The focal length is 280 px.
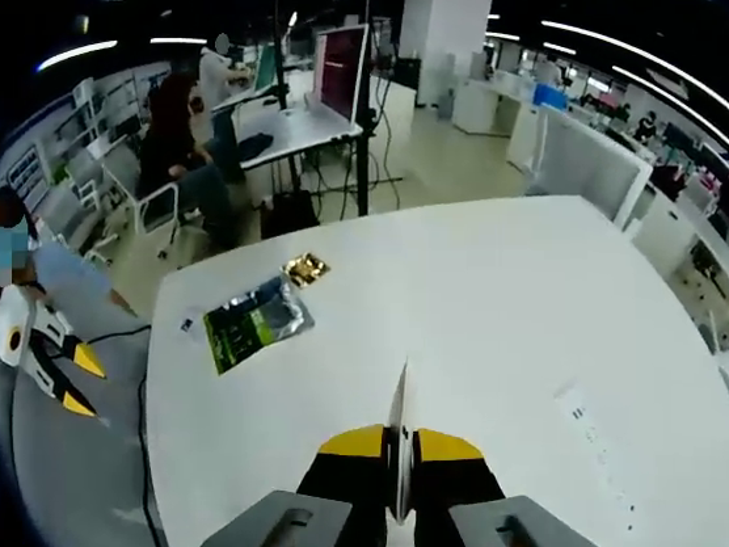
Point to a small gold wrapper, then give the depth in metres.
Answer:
(307,268), 0.448 metres

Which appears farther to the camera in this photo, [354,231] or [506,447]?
[354,231]

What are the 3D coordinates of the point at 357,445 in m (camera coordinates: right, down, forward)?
(-0.004, 0.057, 0.080)

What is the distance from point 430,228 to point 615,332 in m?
0.412

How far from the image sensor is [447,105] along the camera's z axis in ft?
11.349

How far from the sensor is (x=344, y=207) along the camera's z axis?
6.075 ft

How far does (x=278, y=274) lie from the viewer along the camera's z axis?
1.449 ft

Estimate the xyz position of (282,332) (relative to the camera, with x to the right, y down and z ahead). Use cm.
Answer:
(-11.3, 7.8, 36.3)

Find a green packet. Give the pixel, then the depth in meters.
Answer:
[255,323], 0.375 meters

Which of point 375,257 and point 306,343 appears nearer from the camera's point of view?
point 306,343

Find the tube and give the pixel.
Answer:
(400,390)

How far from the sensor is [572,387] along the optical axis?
0.286 m

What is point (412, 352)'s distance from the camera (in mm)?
342

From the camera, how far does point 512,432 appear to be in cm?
25.9

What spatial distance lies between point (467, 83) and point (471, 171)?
5.144 ft

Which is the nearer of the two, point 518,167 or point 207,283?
point 207,283

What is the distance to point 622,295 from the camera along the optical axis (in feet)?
1.304

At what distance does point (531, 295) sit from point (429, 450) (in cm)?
41.7

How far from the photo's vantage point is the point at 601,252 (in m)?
0.489

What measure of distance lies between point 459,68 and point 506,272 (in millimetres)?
3661
